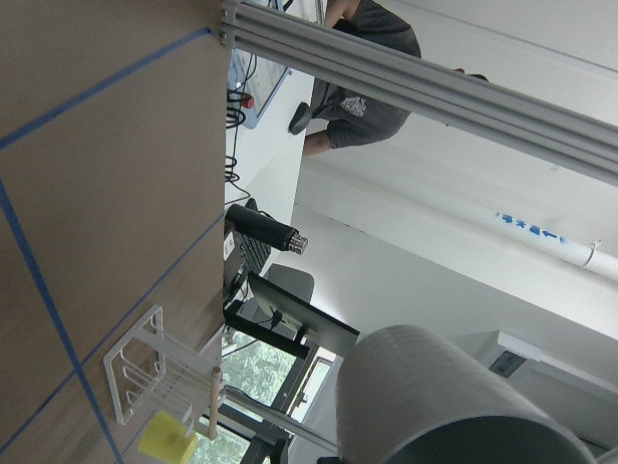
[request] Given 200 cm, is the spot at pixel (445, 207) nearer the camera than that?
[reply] No
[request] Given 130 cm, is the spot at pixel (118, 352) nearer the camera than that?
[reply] Yes
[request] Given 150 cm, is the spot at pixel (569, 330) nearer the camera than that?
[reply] No
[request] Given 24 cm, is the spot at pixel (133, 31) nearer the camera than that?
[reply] No
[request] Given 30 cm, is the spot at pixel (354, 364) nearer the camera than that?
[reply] Yes
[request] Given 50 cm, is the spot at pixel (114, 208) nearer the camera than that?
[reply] No
